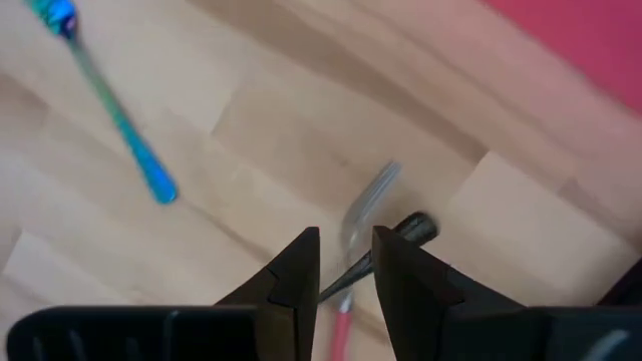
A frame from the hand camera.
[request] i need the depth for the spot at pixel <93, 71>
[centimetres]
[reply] Approx. 21.3 centimetres.
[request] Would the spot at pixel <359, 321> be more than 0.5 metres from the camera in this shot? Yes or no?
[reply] No.
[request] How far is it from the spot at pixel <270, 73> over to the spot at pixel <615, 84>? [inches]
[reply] Approx. 7.8 inches.
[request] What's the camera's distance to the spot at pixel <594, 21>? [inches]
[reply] Approx. 7.0 inches.
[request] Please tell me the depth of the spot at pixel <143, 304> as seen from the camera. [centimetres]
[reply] Approx. 23.7 centimetres.
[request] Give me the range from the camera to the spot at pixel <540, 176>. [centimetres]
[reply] Approx. 19.4 centimetres.
